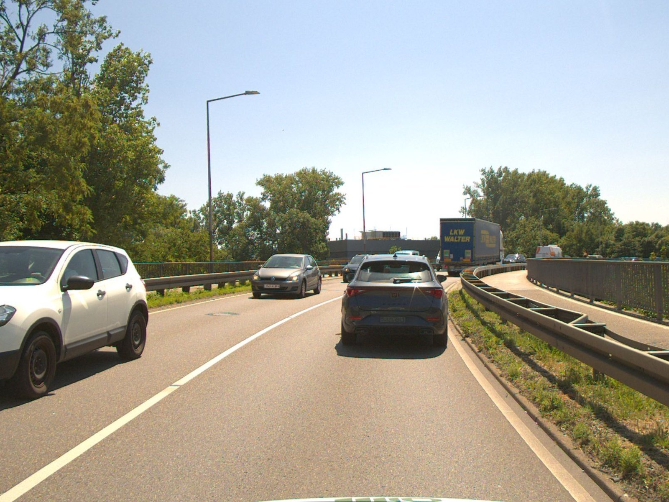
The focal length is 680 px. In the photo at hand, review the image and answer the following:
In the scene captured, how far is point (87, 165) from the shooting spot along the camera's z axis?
73.4ft

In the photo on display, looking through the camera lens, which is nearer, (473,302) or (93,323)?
(93,323)

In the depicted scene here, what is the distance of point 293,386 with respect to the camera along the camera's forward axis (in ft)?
24.8

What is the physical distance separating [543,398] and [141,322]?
19.0 ft

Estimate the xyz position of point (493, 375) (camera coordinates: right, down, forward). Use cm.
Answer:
(193, 144, 819)

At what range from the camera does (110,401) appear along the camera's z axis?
6985mm

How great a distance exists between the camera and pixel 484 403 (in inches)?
263

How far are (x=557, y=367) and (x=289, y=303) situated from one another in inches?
525

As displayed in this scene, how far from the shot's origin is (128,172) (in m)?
23.5

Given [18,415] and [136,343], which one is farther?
[136,343]

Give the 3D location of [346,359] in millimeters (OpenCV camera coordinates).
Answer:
(170, 1460, 9498)

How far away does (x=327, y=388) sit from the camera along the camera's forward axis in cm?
747

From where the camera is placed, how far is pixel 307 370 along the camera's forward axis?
8.52 m

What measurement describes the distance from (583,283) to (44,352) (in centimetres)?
1437

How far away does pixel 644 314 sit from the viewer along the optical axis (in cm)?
1278

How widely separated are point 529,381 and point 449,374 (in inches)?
49.8

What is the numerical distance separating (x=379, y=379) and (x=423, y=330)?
6.34 ft

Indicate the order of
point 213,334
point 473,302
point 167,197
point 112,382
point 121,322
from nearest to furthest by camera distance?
point 112,382
point 121,322
point 213,334
point 473,302
point 167,197

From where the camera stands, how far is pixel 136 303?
949cm

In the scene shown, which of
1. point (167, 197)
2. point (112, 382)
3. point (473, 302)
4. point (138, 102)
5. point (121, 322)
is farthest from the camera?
point (167, 197)

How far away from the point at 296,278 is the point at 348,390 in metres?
15.8

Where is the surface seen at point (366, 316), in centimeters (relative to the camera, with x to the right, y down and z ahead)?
(46, 92, 994)

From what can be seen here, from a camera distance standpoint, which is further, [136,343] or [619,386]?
[136,343]
